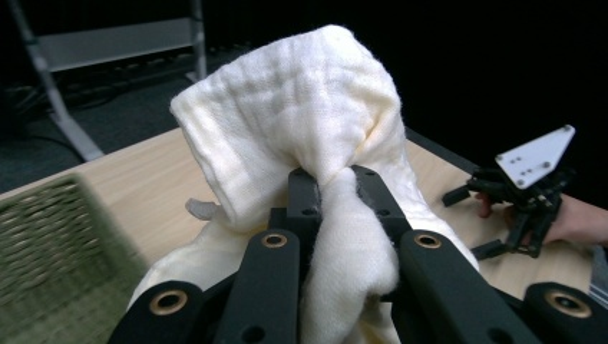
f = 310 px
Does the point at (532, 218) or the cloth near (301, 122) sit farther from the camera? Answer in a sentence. As for the point at (532, 218) and the cloth near (301, 122), the farther away is the point at (532, 218).
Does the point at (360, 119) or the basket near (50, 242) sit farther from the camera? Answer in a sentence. As for the point at (360, 119) and the basket near (50, 242), the farther away is the basket near (50, 242).
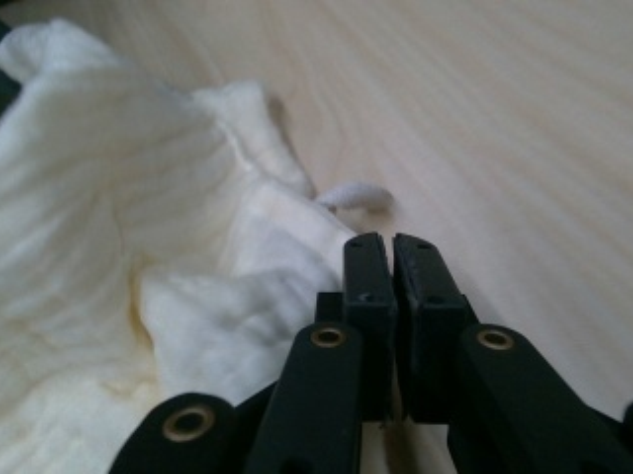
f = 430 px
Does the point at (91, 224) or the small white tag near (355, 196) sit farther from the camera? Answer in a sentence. As for the point at (91, 224) and the small white tag near (355, 196), the farther away is the small white tag near (355, 196).
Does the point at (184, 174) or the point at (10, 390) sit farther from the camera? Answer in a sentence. As for the point at (184, 174) and the point at (10, 390), the farther away is the point at (184, 174).
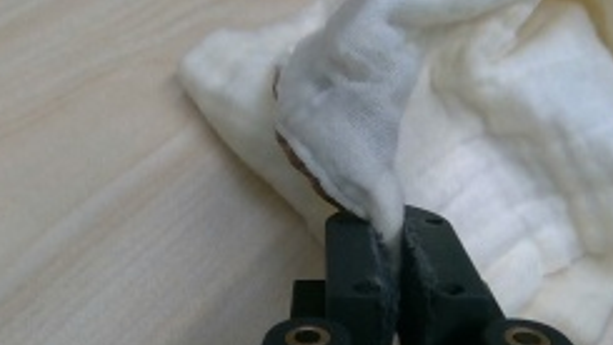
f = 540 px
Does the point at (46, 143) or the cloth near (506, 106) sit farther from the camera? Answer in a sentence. As for the point at (46, 143) and the cloth near (506, 106), the farther away is the point at (46, 143).
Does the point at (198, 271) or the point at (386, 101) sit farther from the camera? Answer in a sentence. As for the point at (198, 271) and the point at (386, 101), the farther away is the point at (198, 271).
